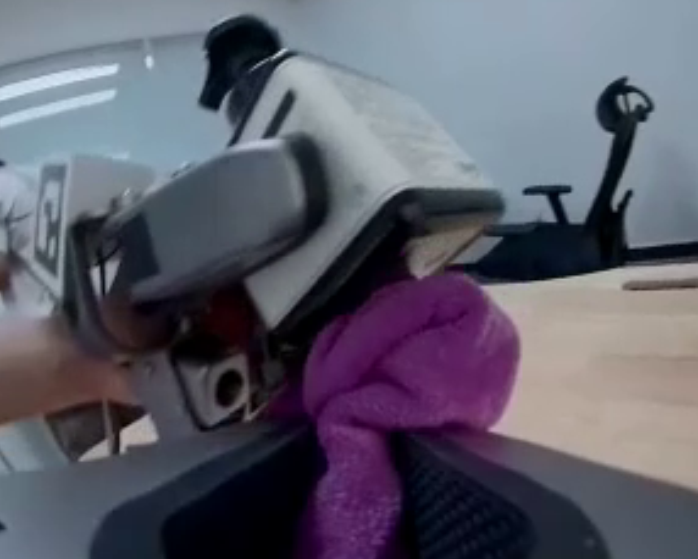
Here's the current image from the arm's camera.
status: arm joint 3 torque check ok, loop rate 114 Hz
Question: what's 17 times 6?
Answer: It's 102

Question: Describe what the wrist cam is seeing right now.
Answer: A bunched-up, fuzzy piece of fabric is between the dark gripper fingers at the bottom of the frame. Behind it is some grey and white machinery, partly blurred, on the left and centre. A black exercise bike stands against a pale wall in the background on the right.

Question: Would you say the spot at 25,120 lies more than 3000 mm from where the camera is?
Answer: no

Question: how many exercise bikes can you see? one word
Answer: One

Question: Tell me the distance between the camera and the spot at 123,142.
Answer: around 1933 mm

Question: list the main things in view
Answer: A purple cloth, dark gripper fingers, grey and white robot-like hardware, a black exercise bike, a light wood-coloured surface and a pale wall.

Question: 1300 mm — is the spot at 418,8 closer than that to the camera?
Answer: no

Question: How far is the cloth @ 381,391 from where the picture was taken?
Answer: around 101 mm

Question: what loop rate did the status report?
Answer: 114 Hz

